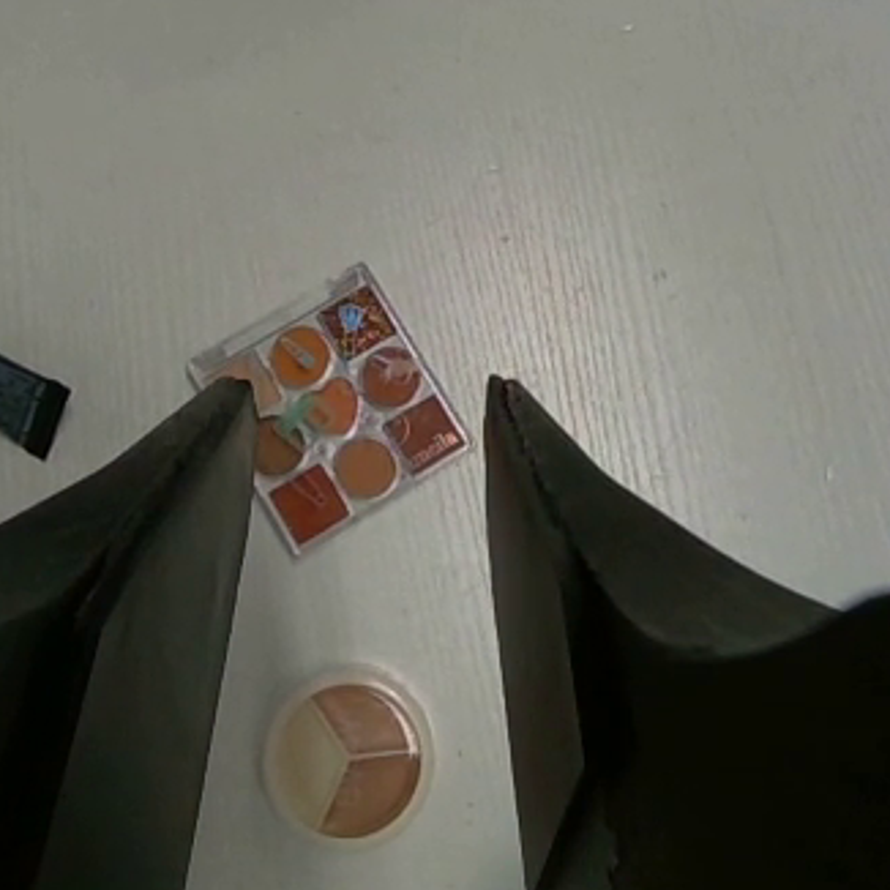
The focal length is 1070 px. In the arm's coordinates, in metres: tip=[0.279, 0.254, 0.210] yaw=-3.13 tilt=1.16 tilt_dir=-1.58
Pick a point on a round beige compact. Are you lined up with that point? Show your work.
Round beige compact: pixel (348, 746)
Spot straight below the gripper: (355, 506)
Error right in the image ≈ -0.001 m
Error up in the image ≈ -0.069 m
Image right, in the arm's axes = (cos(yaw), sin(yaw)) = (cos(-3.13), sin(-3.13)) = (-1.000, -0.012)
Image up, in the arm's axes = (-sin(yaw), cos(yaw)) = (0.012, -1.000)
Move = error right × image right + error up × image up = -0.001 × (-1.000, -0.012) + (-0.069) × (0.012, -1.000) = (0.000, 0.069) m
Target = tip + move = (0.279, 0.254) + (0.000, 0.069) = (0.279, 0.323) m
Length of the move = √(0.000² + 0.069²) = 0.069 m
Lined up (within 0.02 m)? 0.069 ≥ 0.02, so no
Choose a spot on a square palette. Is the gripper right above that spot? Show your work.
Square palette: pixel (361, 421)
Spot straight below the gripper: (355, 506)
Error right in the image ≈ 0.001 m
Error up in the image ≈ 0.026 m
Image right, in the arm's axes = (cos(yaw), sin(yaw)) = (cos(-3.13), sin(-3.13)) = (-1.000, -0.012)
Image up, in the arm's axes = (-sin(yaw), cos(yaw)) = (0.012, -1.000)
Move = error right × image right + error up × image up = 0.001 × (-1.000, -0.012) + 0.026 × (0.012, -1.000) = (-0.001, -0.026) m
Target = tip + move = (0.279, 0.254) + (-0.001, -0.026) = (0.278, 0.228) m
Length of the move = √((-0.001)² + (-0.026)²) = 0.026 m
Lined up (within 0.02 m)? 0.026 ≥ 0.02, so no
